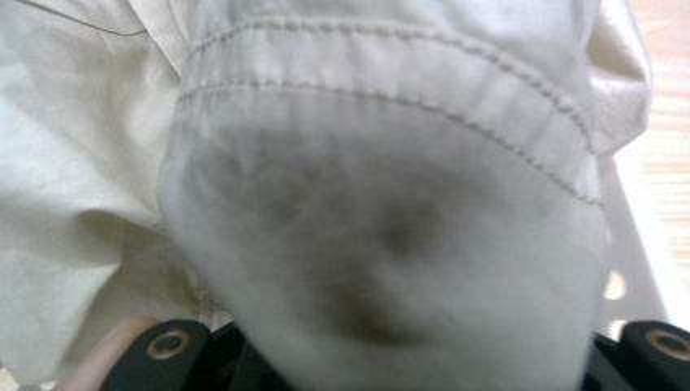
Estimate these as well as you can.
Q1. Guess how far the white basket @ [643, 245] is from the lens. I need it in millimeters. A rough figure will do.
A1. 186 mm

Q2. please estimate depth for the spot at pixel [611, 328]
I need it in millimeters. A rough figure will do.
A2. 168 mm

Q3. Give me the difference in range between the spot at pixel [619, 307] and the spot at pixel [155, 342], the first being farther. I need it in millimeters. A rough figure will do.
A3. 106 mm

Q4. Depth estimate for the spot at pixel [622, 259], please. I need it in millimeters. A rough figure will do.
A4. 181 mm

Q5. Tell me if the spot at pixel [645, 264] is beyond 340 mm from the camera.
A5. no

